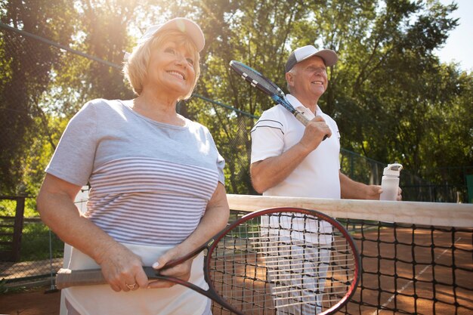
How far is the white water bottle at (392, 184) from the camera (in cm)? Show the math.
Edge pixels: (393, 163), (389, 200)
Actual span ≈ 19.7 cm
Span in the image = √((393 - 389)² + (200 - 163)²) = 37 px
Focal length ≈ 410 px
Depth = focal length · actual span / span in the image = 410 · 19.7 / 37 = 218.3 cm
